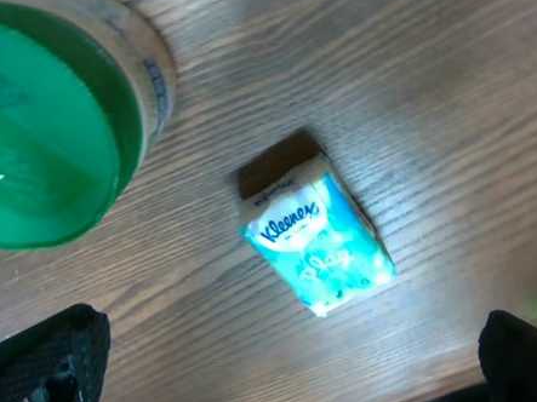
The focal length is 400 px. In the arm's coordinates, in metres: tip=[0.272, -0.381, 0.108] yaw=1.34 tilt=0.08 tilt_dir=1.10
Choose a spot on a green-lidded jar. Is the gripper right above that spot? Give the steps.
Green-lidded jar: pixel (40, 85)
Spot straight below the gripper: (271, 151)
Error right in the picture ≈ -0.057 m
Error up in the picture ≈ 0.052 m
Picture right, in the arm's axes = (cos(yaw), sin(yaw)) = (cos(1.34), sin(1.34)) = (0.229, 0.973)
Picture up, in the arm's axes = (-sin(yaw), cos(yaw)) = (-0.973, 0.229)
Move = error right * picture right + error up * picture up = -0.057 * (0.229, 0.973) + 0.052 * (-0.973, 0.229) = (-0.064, -0.044) m
Target = tip + move = (0.272, -0.381) + (-0.064, -0.044) = (0.208, -0.425) m
Distance to move = sqrt((-0.064)^2 + (-0.044)^2) = 0.078 m
Lined up (within 0.02 m)? 0.078 >= 0.02, so no
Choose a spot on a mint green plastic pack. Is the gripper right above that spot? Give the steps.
Mint green plastic pack: pixel (307, 229)
Spot straight below the gripper: (271, 151)
Error right in the picture ≈ 0.015 m
Error up in the picture ≈ -0.027 m
Picture right, in the arm's axes = (cos(yaw), sin(yaw)) = (cos(1.34), sin(1.34)) = (0.229, 0.973)
Picture up, in the arm's axes = (-sin(yaw), cos(yaw)) = (-0.973, 0.229)
Move = error right * picture right + error up * picture up = 0.015 * (0.229, 0.973) + (-0.027) * (-0.973, 0.229) = (0.030, 0.008) m
Target = tip + move = (0.272, -0.381) + (0.030, 0.008) = (0.302, -0.373) m
Distance to move = sqrt(0.030^2 + 0.008^2) = 0.031 m
Lined up (within 0.02 m)? 0.031 >= 0.02, so no
